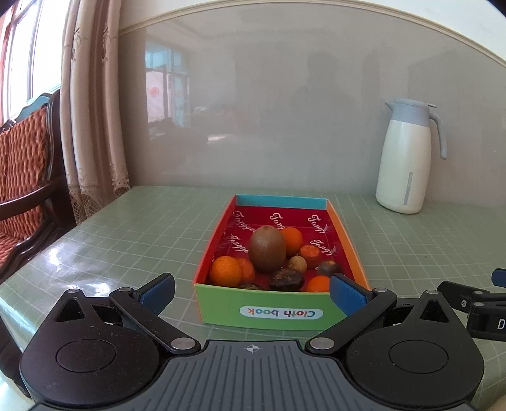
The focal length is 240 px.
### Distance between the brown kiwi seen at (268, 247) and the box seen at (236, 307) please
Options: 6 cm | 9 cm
9 cm

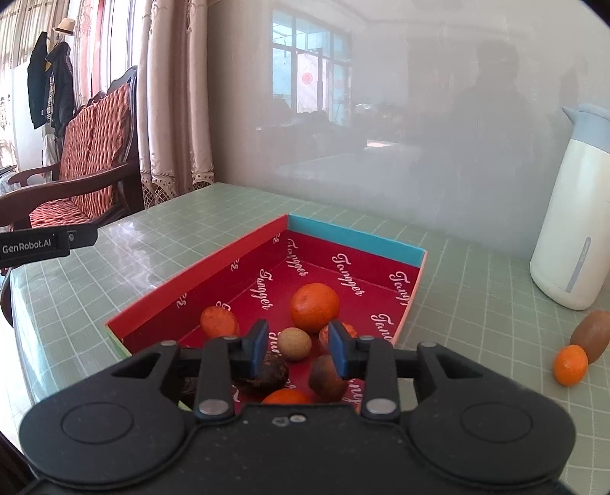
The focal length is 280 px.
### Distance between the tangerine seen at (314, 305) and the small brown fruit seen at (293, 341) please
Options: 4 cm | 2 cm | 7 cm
4 cm

